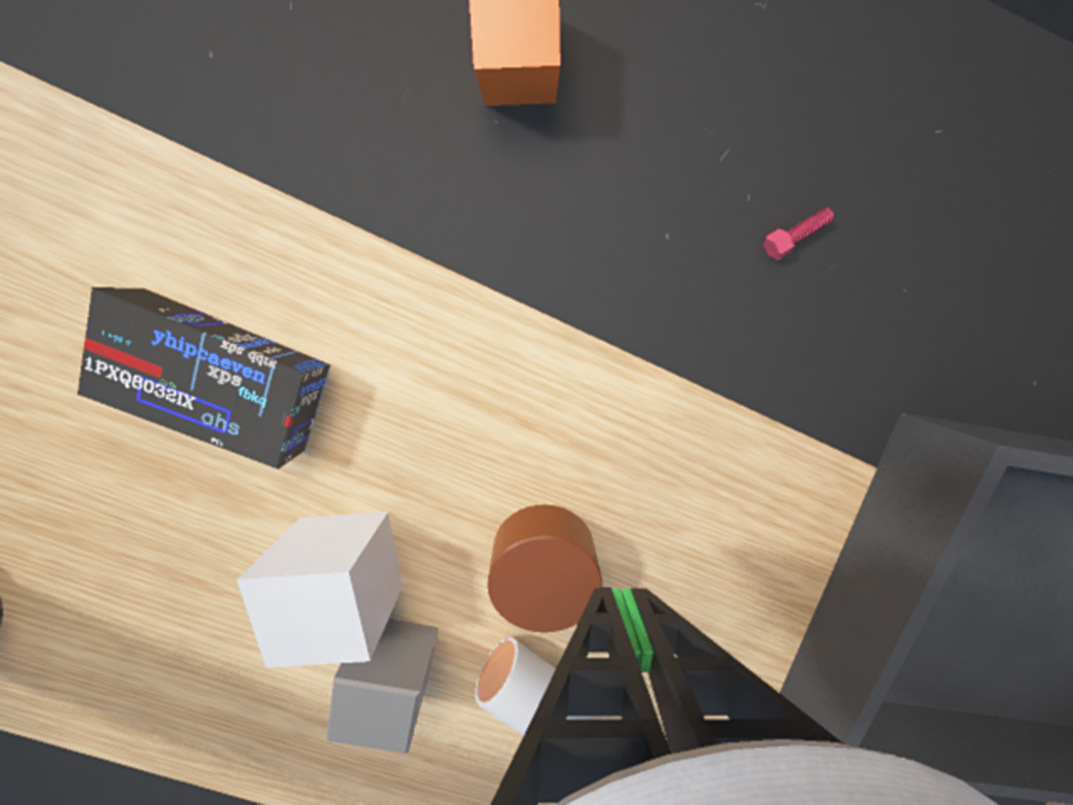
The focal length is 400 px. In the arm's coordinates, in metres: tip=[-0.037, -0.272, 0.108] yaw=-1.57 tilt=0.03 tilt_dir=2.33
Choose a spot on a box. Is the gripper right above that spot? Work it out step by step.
Box: at (198, 374)
Where the gripper would land: (585, 473)
Offset right in the image ≈ -0.160 m
Offset up in the image ≈ 0.049 m
Image right, in the arm's axes = (cos(yaw), sin(yaw)) = (cos(-1.57), sin(-1.57)) = (0.001, -1.000)
Image up, in the arm's axes = (-sin(yaw), cos(yaw)) = (1.000, 0.001)
Move = offset right × image right + offset up × image up = -0.160 × (0.001, -1.000) + 0.049 × (1.000, 0.001) = (0.049, 0.160) m
New position = tip + move = (-0.037, -0.272) + (0.049, 0.160) = (0.012, -0.112) m
Length of the move = √(0.049² + 0.160²) = 0.167 m
Lined up (within 0.02 m)? 0.167 ≥ 0.02, so no
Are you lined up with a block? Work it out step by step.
Block: at (324, 591)
Where the gripper would land: (585, 473)
Offset right in the image ≈ -0.108 m
Offset up in the image ≈ -0.033 m
Image right, in the arm's axes = (cos(yaw), sin(yaw)) = (cos(-1.57), sin(-1.57)) = (0.001, -1.000)
Image up, in the arm's axes = (-sin(yaw), cos(yaw)) = (1.000, 0.001)
Move = offset right × image right + offset up × image up = -0.108 × (0.001, -1.000) + (-0.033) × (1.000, 0.001) = (-0.033, 0.108) m
New position = tip + move = (-0.037, -0.272) + (-0.033, 0.108) = (-0.070, -0.164) m
Length of the move = √((-0.033)² + 0.108²) = 0.113 m
Lined up (within 0.02 m)? 0.113 ≥ 0.02, so no
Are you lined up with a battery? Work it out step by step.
Battery: at (515, 685)
Where the gripper would land: (585, 473)
Offset right in the image ≈ -0.031 m
Offset up in the image ≈ -0.099 m
Image right, in the arm's axes = (cos(yaw), sin(yaw)) = (cos(-1.57), sin(-1.57)) = (0.001, -1.000)
Image up, in the arm's axes = (-sin(yaw), cos(yaw)) = (1.000, 0.001)
Move = offset right × image right + offset up × image up = -0.031 × (0.001, -1.000) + (-0.099) × (1.000, 0.001) = (-0.099, 0.031) m
New position = tip + move = (-0.037, -0.272) + (-0.099, 0.031) = (-0.136, -0.241) m
Length of the move = √((-0.099)² + 0.031²) = 0.104 m
Lined up (within 0.02 m)? 0.104 ≥ 0.02, so no
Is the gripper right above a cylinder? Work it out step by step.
Cylinder: at (542, 569)
Where the gripper would land: (585, 473)
Offset right in the image ≈ -0.021 m
Offset up in the image ≈ -0.033 m
Image right, in the arm's axes = (cos(yaw), sin(yaw)) = (cos(-1.57), sin(-1.57)) = (0.001, -1.000)
Image up, in the arm's axes = (-sin(yaw), cos(yaw)) = (1.000, 0.001)
Move = offset right × image right + offset up × image up = -0.021 × (0.001, -1.000) + (-0.033) × (1.000, 0.001) = (-0.033, 0.021) m
New position = tip + move = (-0.037, -0.272) + (-0.033, 0.021) = (-0.070, -0.251) m
Length of the move = √((-0.033)² + 0.021²) = 0.039 m
Lined up (within 0.02 m)? 0.039 ≥ 0.02, so no
